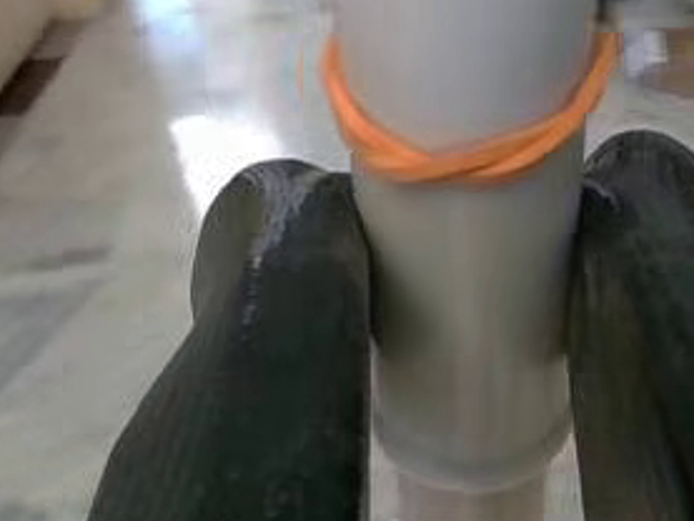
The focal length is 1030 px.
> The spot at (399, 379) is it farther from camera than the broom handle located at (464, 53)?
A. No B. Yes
B
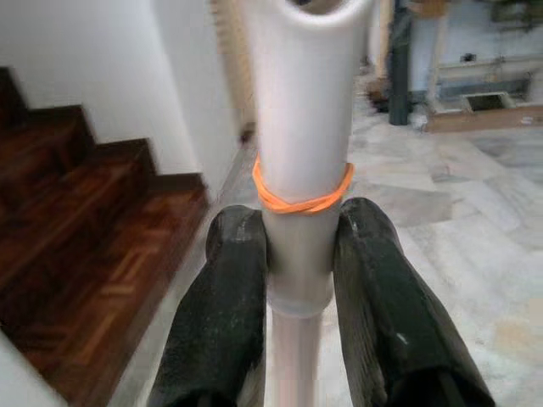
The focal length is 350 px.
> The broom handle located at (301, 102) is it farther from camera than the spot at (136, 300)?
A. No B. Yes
A
